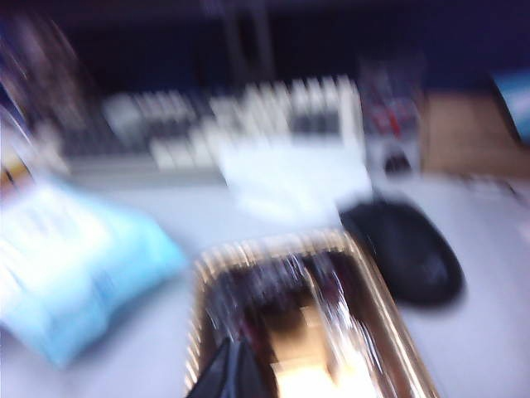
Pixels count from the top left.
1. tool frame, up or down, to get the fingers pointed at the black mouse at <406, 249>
down
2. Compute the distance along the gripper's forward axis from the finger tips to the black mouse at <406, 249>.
15.3 cm
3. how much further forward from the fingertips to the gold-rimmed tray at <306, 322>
12.0 cm
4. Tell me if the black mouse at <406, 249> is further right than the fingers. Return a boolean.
true
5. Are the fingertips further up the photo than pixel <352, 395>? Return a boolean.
true
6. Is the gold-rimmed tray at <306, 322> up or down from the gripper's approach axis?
down
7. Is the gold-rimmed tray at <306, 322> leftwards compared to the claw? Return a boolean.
false
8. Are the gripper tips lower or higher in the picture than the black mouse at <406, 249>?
lower
